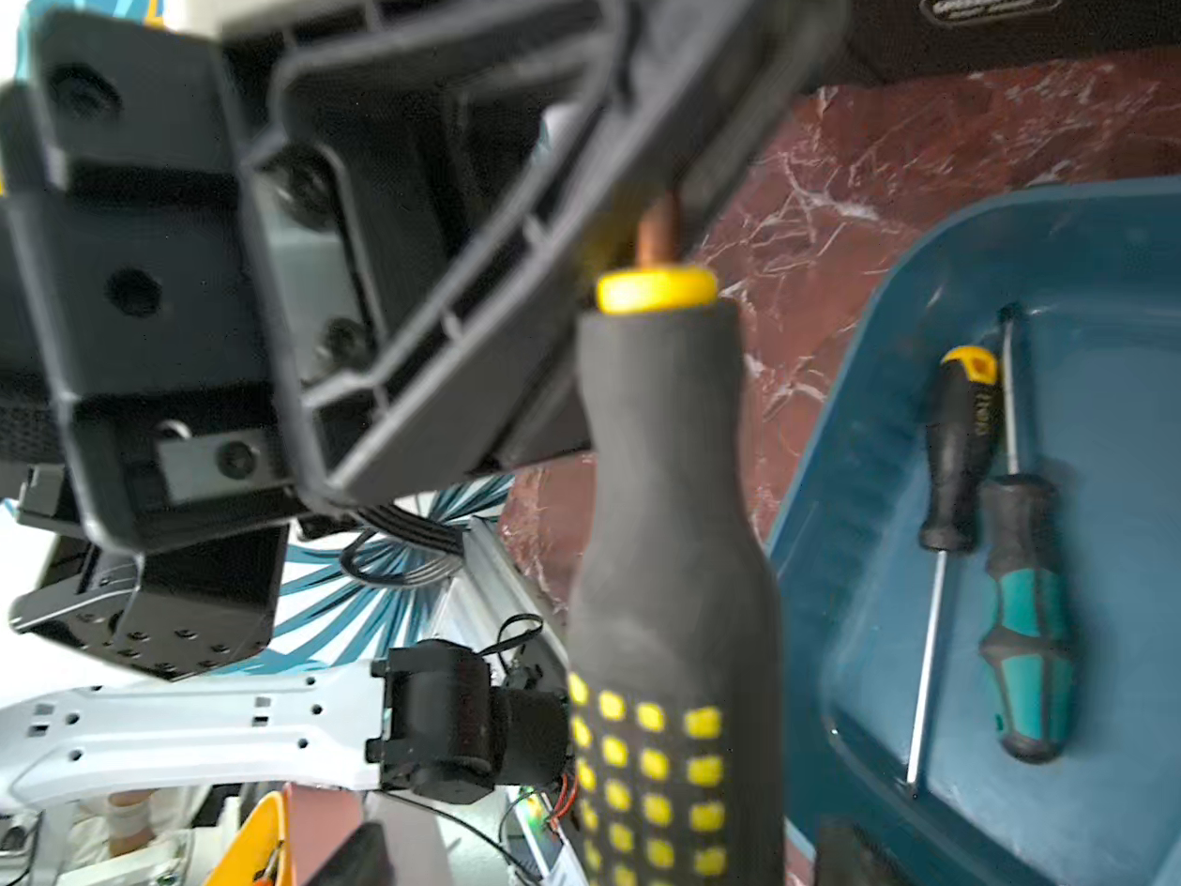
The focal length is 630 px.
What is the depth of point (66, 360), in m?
0.086
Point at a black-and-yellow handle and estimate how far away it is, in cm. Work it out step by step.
Location: (672, 608)
Edge pixels: (572, 668), (780, 660)
Apparent size = √((780 - 572)² + (668 - 660)²) = 208 px
True size ≈ 2.3 cm
Distance = focal length · true size / apparent size = 630 · 2.3 / 208 = 7.0 cm
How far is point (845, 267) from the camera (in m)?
0.377
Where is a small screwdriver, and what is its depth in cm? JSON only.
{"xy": [1028, 655], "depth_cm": 22.6}
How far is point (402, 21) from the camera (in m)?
0.075
